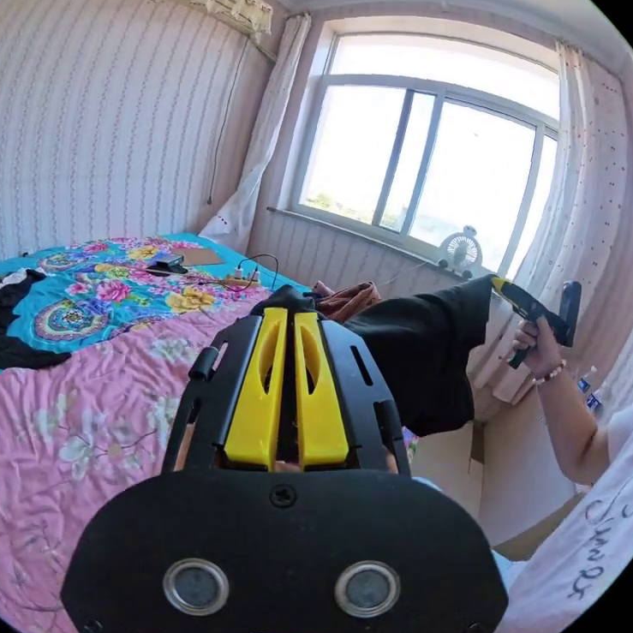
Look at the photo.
**Question:** Please determine whether the surface at <309, 176> is closer to the camera than the surface at <200, 140>. Return a boolean.
**Answer:** False

**Question:** Is the separation between the surface at <81, 265> and the camera under 2 m? Return a boolean.
**Answer:** True

**Question:** which of the surface at <294, 179> and the surface at <172, 203> does the camera see from farther away
**Answer:** The surface at <294, 179>.

